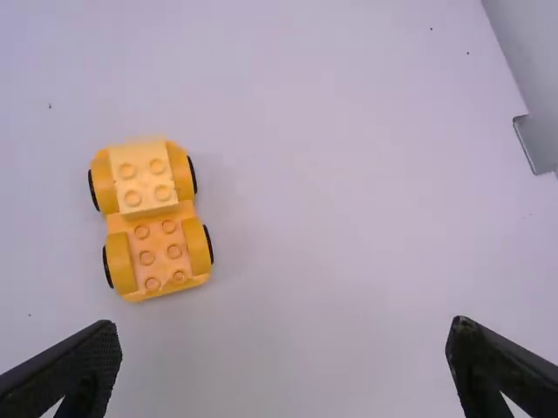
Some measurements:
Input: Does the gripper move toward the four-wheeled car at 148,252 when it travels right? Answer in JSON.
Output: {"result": false}
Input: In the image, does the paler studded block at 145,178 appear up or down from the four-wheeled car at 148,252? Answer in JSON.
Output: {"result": "up"}
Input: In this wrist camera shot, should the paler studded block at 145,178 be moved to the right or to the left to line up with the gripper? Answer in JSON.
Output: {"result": "right"}
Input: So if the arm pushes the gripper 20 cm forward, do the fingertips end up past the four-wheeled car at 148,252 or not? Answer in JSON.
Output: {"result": true}
